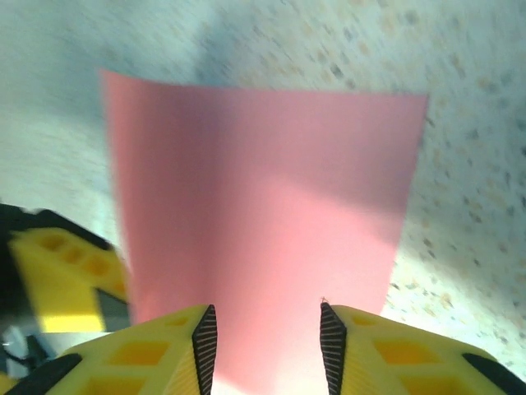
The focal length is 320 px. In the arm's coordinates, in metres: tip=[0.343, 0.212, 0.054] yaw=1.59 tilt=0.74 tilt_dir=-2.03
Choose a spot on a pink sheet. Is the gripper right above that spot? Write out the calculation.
Pink sheet: at (261, 197)
Spot straight below the gripper: (343, 273)
Gap right in the image ≈ -0.042 m
Gap up in the image ≈ 0.028 m
Image right, in the arm's axes = (cos(yaw), sin(yaw)) = (cos(1.59), sin(1.59)) = (-0.019, 1.000)
Image up, in the arm's axes = (-sin(yaw), cos(yaw)) = (-1.000, -0.019)
Move = gap right × image right + gap up × image up = -0.042 × (-0.019, 1.000) + 0.028 × (-1.000, -0.019) = (-0.027, -0.043) m
Goal = tip + move = (0.343, 0.212) + (-0.027, -0.043) = (0.316, 0.169) m
Length of the move = √((-0.027)² + (-0.043)²) = 0.051 m
Lined up (within 0.02 m)? 0.051 ≥ 0.02, so no
